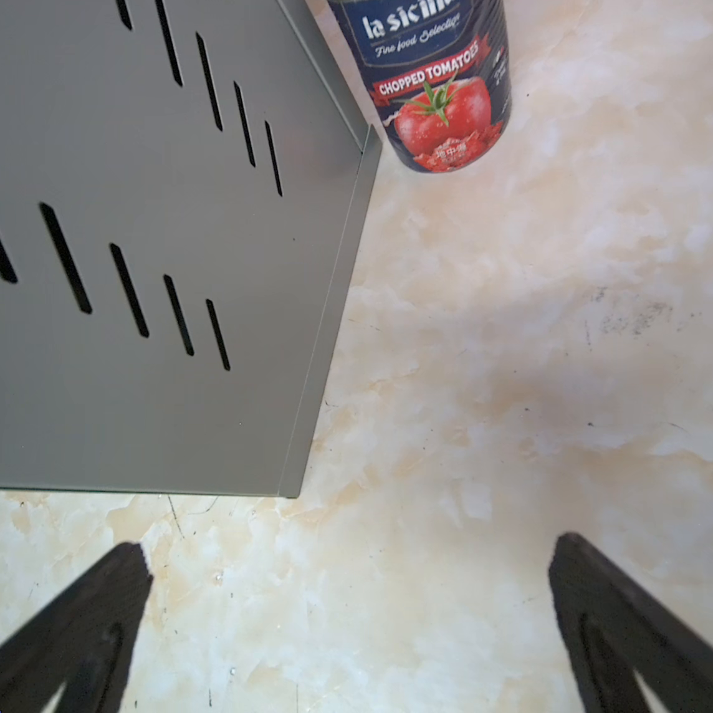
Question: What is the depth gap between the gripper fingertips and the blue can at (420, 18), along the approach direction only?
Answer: 141 millimetres

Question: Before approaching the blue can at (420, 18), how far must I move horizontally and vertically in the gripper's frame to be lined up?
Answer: right by 32 millimetres, up by 113 millimetres

